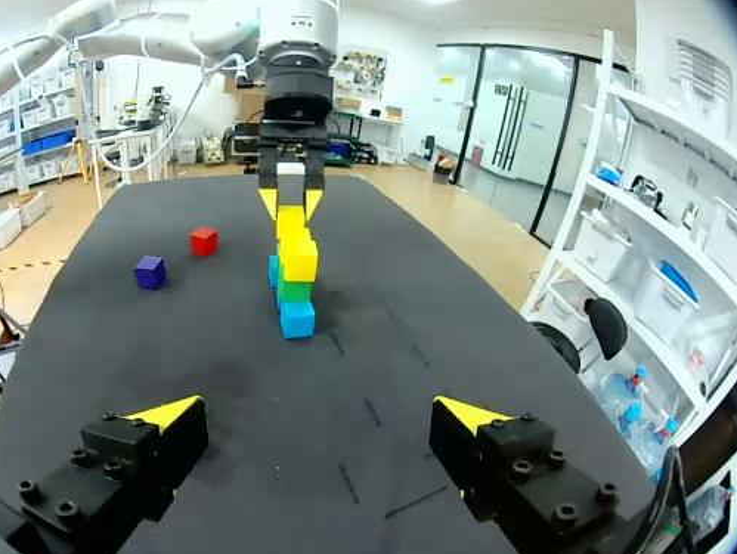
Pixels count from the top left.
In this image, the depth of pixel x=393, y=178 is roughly 395.3 cm.
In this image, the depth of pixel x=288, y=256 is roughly 28.6 cm.
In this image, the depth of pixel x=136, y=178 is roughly 260.9 cm.
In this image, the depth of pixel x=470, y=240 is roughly 270.3 cm.
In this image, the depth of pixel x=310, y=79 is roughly 25.3 cm.
